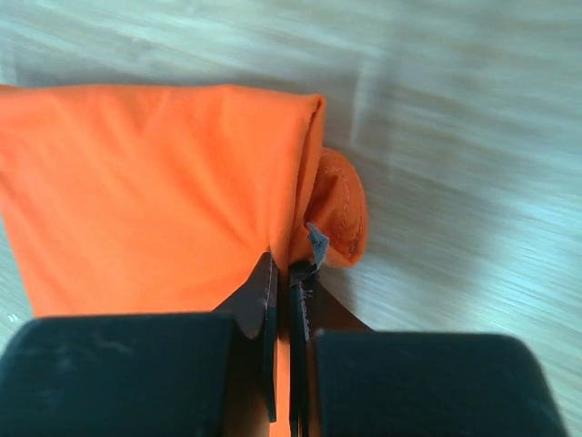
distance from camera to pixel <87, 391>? 0.030 m
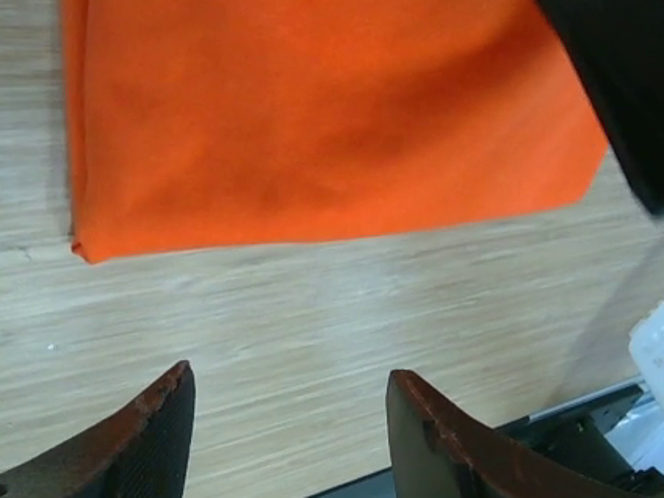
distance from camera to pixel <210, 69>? 0.170 m
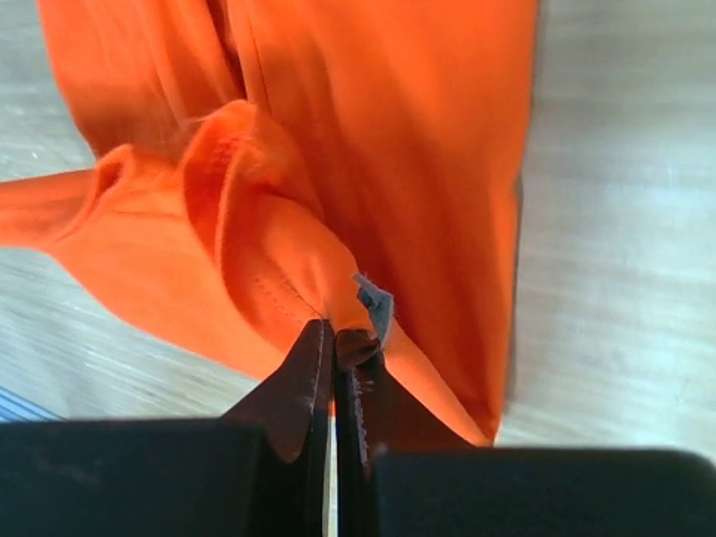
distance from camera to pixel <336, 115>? 0.192 m
